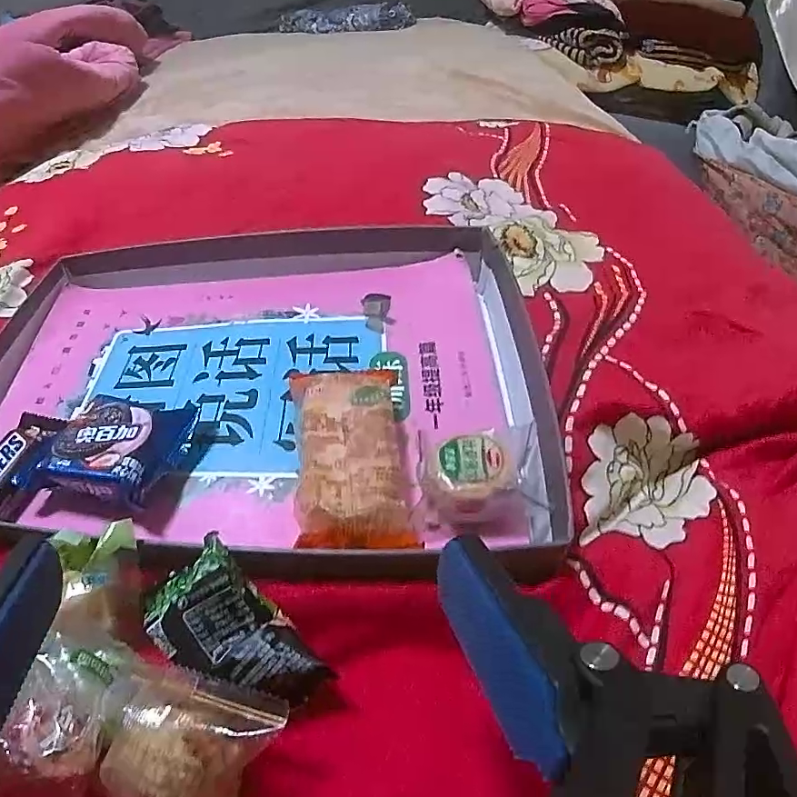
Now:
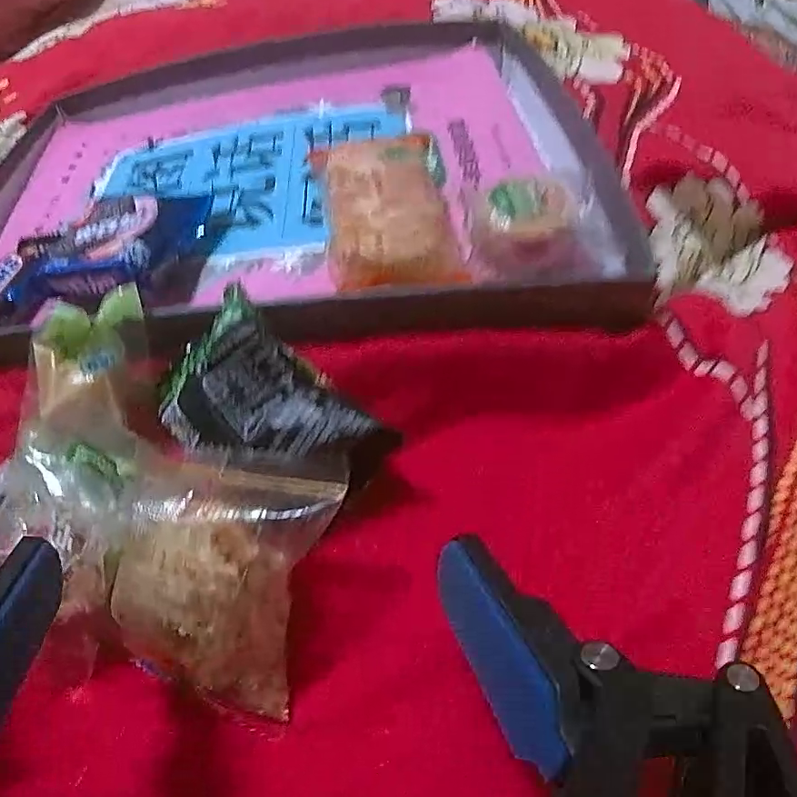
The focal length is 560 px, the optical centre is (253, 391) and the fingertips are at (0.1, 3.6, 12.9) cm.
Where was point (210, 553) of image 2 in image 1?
[182, 749]
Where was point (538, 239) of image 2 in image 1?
[477, 499]
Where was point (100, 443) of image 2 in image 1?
[97, 649]
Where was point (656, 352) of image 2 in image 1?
[566, 596]
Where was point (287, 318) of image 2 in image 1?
[254, 560]
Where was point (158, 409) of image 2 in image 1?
[144, 619]
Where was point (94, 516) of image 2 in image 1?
[90, 706]
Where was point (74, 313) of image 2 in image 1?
[78, 539]
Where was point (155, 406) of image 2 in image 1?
[141, 615]
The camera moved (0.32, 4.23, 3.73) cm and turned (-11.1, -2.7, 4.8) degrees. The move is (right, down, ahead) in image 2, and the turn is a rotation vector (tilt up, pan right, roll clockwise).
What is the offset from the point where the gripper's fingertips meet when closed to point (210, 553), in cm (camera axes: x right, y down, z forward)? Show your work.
In image 1: (182, 749)
Lens distortion: too large to triangulate
Depth by eye ≈ 12.2 cm
Right of the camera = (x - centre x) × depth / focal length = (210 - 253) × 12.2 / 560 = -0.9 cm
Down from the camera = (y - centre y) × depth / focal length = (553 - 391) × 12.2 / 560 = 3.5 cm
Offset = (right, down, depth) - fingertips = (-0.9, 3.5, 12.2) - (0.1, 3.6, 12.9) = (-1.0, -0.1, -0.7) cm
Between the fingers? yes
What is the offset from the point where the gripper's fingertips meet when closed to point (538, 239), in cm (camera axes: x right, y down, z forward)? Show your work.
In image 1: (477, 499)
Lens distortion: too large to triangulate
Depth by eye ≈ 15.3 cm
Right of the camera ≈ 8.8 cm
Down from the camera ≈ -4.7 cm
Offset = (right, down, depth) - fingertips = (8.8, -4.7, 15.3) - (0.1, 3.6, 12.9) = (8.7, -8.3, 2.4) cm
Between the fingers? no
